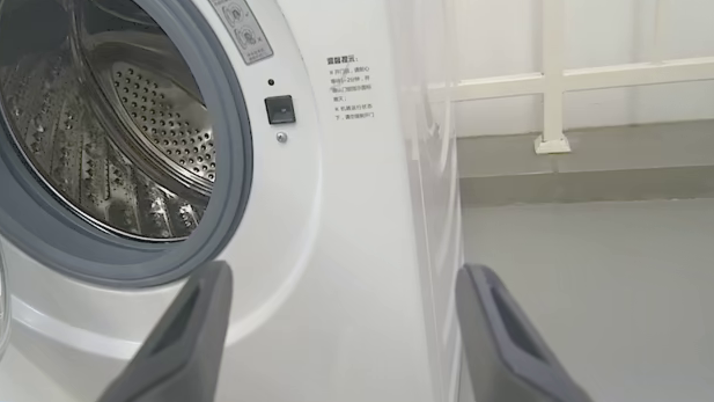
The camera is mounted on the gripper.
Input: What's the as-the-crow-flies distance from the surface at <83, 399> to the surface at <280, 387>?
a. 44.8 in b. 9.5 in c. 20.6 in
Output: b
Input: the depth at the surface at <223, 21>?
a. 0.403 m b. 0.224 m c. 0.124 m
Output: a
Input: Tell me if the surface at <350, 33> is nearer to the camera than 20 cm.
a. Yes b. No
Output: b
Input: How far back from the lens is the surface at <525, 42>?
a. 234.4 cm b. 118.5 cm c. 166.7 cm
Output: b
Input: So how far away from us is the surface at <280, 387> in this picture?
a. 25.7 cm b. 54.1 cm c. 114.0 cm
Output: b
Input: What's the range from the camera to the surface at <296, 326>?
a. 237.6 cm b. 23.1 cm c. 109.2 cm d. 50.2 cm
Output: d
